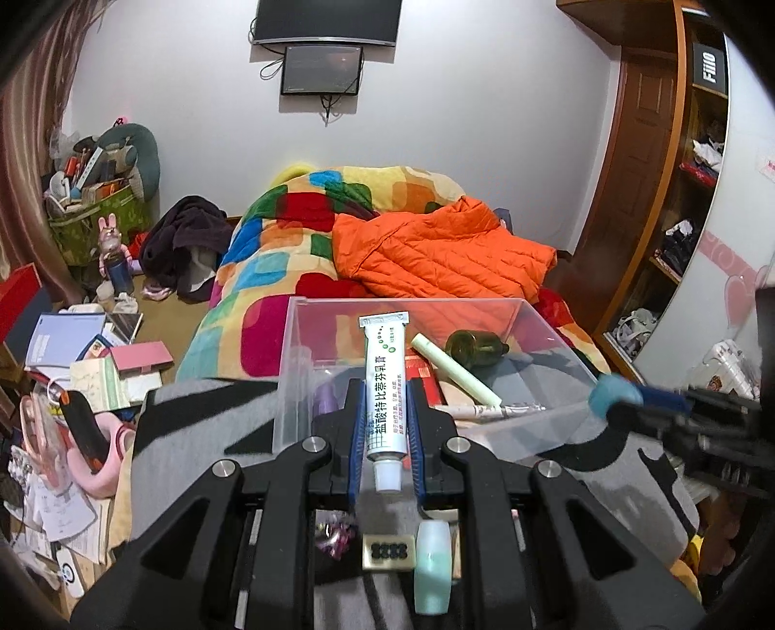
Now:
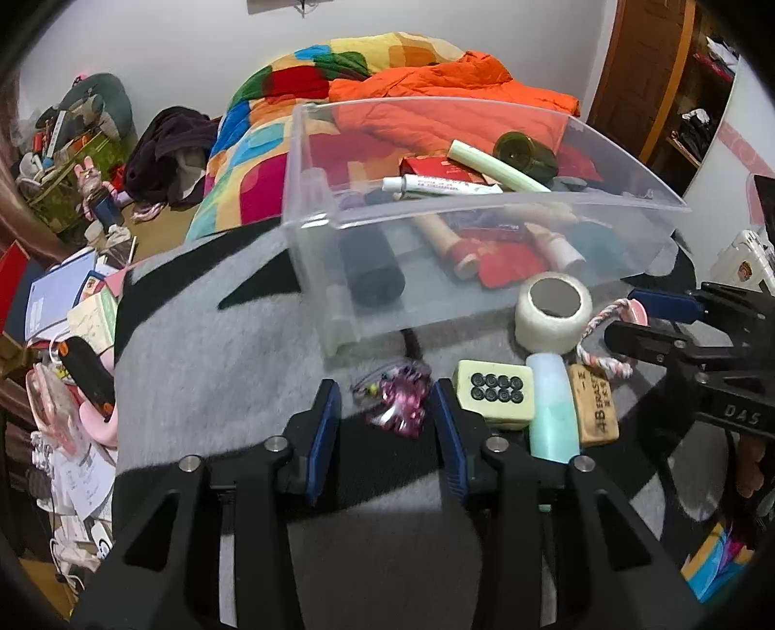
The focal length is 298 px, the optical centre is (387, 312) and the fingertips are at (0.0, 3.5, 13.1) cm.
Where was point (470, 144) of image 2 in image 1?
[429, 337]
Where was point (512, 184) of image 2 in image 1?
[455, 378]
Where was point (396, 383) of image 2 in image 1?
[335, 527]
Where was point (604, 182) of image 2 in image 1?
[551, 356]
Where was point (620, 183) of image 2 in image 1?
[560, 364]
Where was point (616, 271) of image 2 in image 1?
[534, 447]
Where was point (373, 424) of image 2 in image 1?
[317, 546]
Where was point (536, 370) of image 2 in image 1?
[425, 535]
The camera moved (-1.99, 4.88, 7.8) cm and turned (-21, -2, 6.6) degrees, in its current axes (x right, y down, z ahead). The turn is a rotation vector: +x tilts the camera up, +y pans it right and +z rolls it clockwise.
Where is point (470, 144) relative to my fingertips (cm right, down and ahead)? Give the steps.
Same point in image 1: (429, 337)
Lens distortion: too large to triangulate
Estimated depth ≈ 21.9 cm
Right of the camera ≈ 7.0 cm
Down from the camera ≈ -14.4 cm
From the fingertips = (right, down, depth) - fingertips = (7.0, -14.4, 21.9) - (0.0, 3.5, 13.1) = (7.0, -17.9, 8.8) cm
Would the fingertips close on that exact spot? no
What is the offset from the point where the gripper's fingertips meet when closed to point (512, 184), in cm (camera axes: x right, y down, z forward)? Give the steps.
Same point in image 1: (455, 378)
Lens distortion: too large to triangulate
Estimated depth ≈ 19.3 cm
Right of the camera ≈ 9.3 cm
Down from the camera ≈ -9.5 cm
From the fingertips = (right, down, depth) - fingertips = (9.3, -9.5, 19.3) - (0.0, 3.5, 13.1) = (9.3, -13.0, 6.2) cm
Would the fingertips close on that exact spot? no
